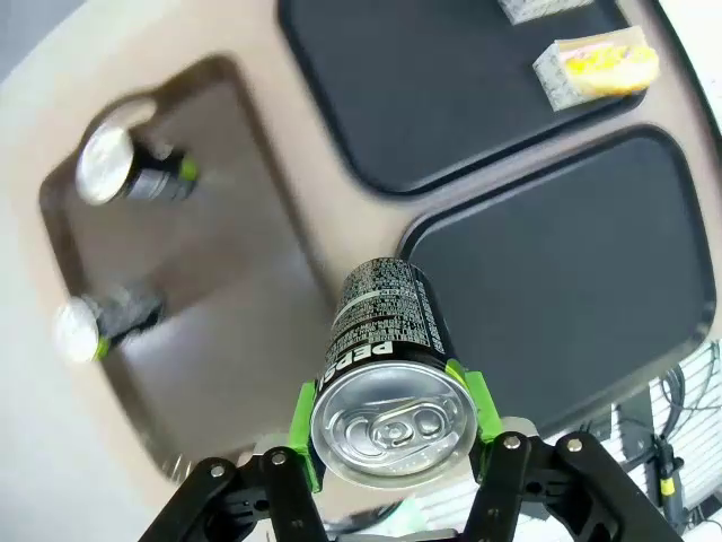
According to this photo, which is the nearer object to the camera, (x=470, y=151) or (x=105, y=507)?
(x=470, y=151)

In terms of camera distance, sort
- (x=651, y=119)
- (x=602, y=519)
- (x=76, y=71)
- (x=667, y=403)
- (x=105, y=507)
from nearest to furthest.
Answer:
(x=602, y=519) < (x=651, y=119) < (x=76, y=71) < (x=105, y=507) < (x=667, y=403)

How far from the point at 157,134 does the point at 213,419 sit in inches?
12.15

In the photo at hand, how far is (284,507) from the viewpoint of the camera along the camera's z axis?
3.47 inches

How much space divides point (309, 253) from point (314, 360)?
4.12 inches

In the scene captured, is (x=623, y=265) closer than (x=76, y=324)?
No

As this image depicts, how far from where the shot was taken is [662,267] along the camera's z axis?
1.151ft

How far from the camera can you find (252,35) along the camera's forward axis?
1.129 ft

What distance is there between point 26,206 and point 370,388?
1.716 feet

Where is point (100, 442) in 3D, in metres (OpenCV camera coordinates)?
(-0.350, 0.222, 0.440)

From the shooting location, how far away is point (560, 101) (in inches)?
12.56

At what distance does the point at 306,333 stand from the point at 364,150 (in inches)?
7.07

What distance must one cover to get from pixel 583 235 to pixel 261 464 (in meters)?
0.36

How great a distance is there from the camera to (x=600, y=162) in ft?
1.11

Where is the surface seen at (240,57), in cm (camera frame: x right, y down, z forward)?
(-11.7, -21.5, 34.9)

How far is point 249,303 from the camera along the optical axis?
1.266ft

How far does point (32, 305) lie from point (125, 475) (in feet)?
0.86

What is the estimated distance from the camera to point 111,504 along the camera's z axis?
465 millimetres

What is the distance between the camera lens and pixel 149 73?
35.6cm

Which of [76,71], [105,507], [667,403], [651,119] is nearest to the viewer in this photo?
[651,119]

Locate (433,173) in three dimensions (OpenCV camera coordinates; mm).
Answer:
(66, -93, 355)

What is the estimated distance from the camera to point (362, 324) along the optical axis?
0.498ft
